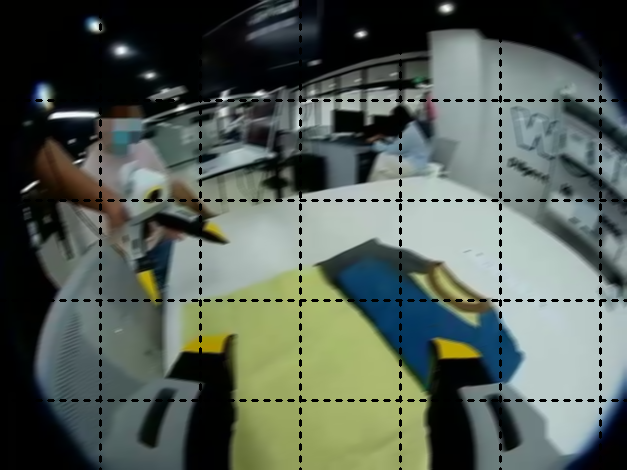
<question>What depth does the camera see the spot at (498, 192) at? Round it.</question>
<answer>174 centimetres</answer>
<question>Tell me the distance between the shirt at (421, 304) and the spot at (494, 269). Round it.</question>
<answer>23 centimetres</answer>
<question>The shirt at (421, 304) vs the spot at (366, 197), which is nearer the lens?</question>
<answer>the shirt at (421, 304)</answer>
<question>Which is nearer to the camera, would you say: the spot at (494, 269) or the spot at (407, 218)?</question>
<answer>the spot at (494, 269)</answer>
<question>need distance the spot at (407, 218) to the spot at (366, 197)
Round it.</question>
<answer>17 centimetres</answer>
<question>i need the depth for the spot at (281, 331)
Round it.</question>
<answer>25 centimetres</answer>
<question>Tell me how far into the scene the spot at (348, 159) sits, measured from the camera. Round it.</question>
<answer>214 centimetres</answer>
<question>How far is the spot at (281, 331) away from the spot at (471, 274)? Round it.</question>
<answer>35 centimetres</answer>
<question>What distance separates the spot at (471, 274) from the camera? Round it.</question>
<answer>32 centimetres</answer>
